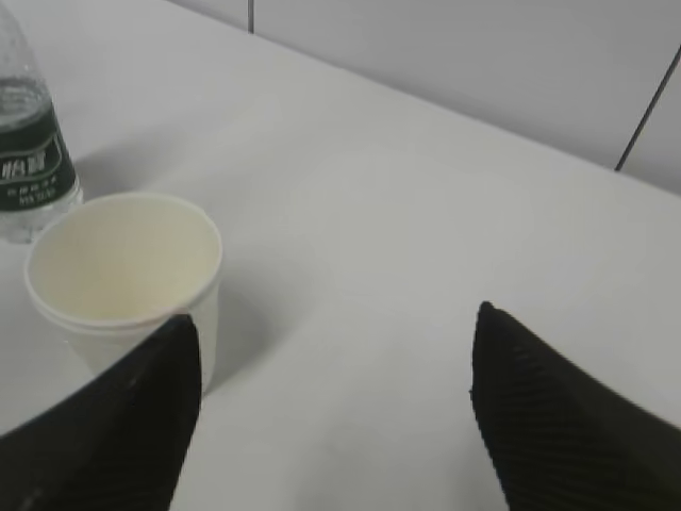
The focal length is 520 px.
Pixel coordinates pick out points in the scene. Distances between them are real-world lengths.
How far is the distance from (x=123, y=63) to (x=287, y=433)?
399mm

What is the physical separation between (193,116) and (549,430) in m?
0.404

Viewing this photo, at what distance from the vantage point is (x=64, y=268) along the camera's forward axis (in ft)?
0.679

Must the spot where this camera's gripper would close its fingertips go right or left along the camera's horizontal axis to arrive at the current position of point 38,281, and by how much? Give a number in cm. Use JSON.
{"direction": "left", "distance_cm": 10.8}

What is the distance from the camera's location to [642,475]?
0.061 metres

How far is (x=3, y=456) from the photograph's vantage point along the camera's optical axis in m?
0.067

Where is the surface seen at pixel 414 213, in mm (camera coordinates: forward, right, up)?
(360, 49, 16)

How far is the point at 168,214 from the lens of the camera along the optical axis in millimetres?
220

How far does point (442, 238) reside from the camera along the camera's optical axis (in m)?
0.343

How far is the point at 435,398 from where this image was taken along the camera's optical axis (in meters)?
0.257

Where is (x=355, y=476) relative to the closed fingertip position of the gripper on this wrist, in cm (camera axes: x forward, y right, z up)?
(10.6, 0.7, -7.8)

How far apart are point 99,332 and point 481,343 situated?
0.129 meters

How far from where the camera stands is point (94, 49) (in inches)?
20.00

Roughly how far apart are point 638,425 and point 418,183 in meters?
0.319

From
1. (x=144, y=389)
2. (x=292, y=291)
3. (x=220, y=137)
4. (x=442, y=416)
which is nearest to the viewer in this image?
(x=144, y=389)

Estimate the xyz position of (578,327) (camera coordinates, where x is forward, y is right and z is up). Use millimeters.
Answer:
(296, 132, -51)

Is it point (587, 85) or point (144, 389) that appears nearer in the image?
point (144, 389)

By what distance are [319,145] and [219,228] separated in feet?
0.393

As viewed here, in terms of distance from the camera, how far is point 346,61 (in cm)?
58.0

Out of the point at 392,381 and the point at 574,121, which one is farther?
the point at 574,121

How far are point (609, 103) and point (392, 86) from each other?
213mm

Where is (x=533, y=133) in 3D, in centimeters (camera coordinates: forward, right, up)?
(50.7, 18.4, 9.9)

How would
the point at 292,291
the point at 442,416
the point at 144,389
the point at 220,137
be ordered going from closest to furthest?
the point at 144,389
the point at 442,416
the point at 292,291
the point at 220,137

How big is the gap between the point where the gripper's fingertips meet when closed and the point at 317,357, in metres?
0.154

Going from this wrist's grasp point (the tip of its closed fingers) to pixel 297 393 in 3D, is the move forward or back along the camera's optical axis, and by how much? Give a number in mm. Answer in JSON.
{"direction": "forward", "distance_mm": 133}

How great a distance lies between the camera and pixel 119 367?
0.092 meters

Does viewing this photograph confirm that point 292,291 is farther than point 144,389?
Yes
